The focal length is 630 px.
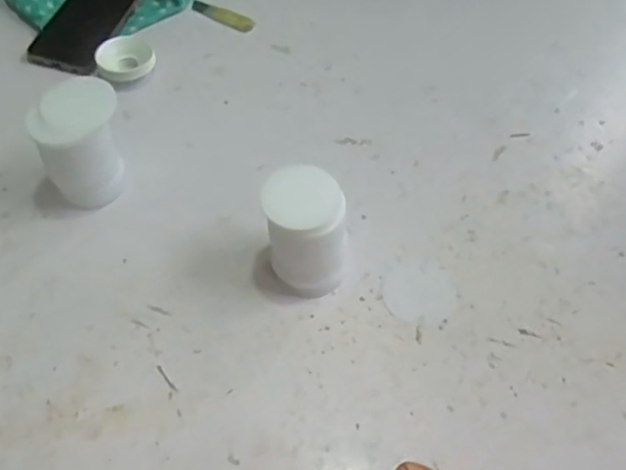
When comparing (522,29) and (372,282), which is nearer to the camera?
(372,282)

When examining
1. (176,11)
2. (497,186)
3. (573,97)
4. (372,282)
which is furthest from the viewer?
(176,11)

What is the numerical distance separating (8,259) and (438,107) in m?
0.430

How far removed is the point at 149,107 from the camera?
2.110 feet

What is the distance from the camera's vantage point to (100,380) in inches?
18.53

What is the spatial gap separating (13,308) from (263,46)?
37.2 cm

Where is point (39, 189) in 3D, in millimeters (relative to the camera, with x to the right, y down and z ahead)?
(-247, -41, 572)

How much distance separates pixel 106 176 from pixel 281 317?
0.660ft

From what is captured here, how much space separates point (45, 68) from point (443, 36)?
431 millimetres

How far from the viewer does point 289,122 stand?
24.72 inches

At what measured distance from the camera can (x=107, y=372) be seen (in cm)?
47.4

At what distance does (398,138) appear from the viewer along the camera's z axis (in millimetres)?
619

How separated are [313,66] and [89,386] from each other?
15.59 inches

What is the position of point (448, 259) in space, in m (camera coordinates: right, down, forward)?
(0.115, 0.021, 0.539)

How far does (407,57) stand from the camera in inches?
27.10

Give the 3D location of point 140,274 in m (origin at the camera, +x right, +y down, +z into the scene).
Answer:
(-0.143, 0.033, 0.524)

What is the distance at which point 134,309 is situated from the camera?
0.506 meters

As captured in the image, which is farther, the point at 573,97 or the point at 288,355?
the point at 573,97

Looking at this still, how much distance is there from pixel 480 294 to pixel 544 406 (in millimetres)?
98

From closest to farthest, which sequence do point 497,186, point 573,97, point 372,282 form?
point 372,282, point 497,186, point 573,97

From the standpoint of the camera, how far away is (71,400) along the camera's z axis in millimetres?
462

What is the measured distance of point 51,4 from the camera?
0.705m

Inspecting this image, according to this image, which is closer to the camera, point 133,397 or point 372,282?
point 133,397
